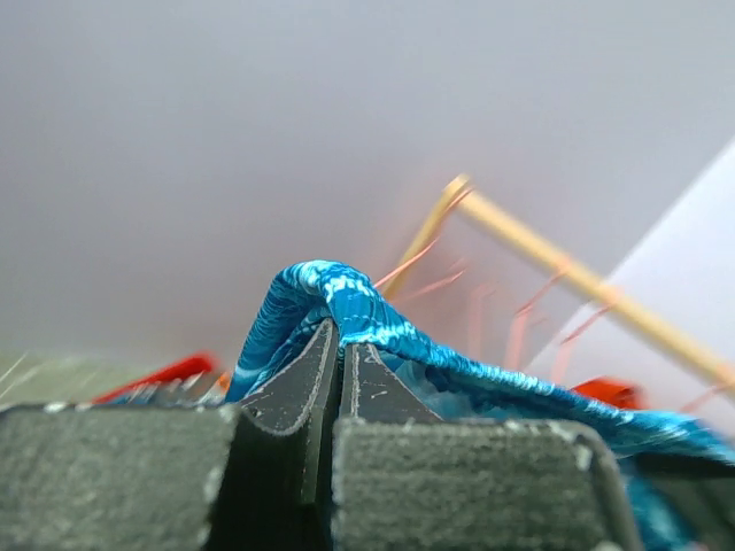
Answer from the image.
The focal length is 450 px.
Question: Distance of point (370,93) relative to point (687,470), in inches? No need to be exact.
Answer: Roughly 23in.

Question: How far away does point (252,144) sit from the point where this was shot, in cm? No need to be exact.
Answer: 66cm.

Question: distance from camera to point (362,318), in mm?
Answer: The depth is 140mm.

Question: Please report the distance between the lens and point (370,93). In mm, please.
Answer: It's about 654mm away.

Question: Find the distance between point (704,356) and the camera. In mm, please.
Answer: 567mm or so.

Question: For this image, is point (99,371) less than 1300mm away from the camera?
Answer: Yes

